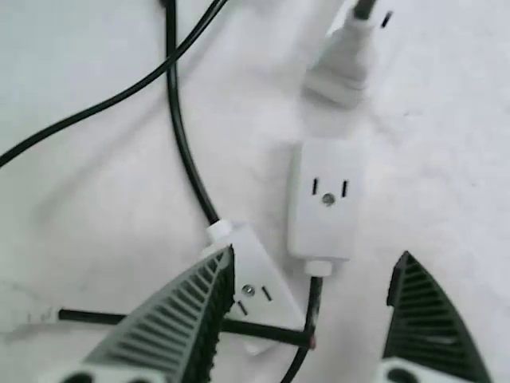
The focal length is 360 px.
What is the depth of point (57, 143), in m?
0.148
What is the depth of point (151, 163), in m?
0.146
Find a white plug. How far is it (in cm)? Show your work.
Pixel: (327, 177)
Endpoints: (320, 276), (329, 139)
Span in the image = sqrt((329 - 320)^2 + (276 - 139)^2) = 137 px
True span ≈ 5.5 cm
Depth = focal length * true span / span in the image = 360 * 5.5 / 137 = 14.5 cm
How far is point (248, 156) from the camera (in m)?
0.143
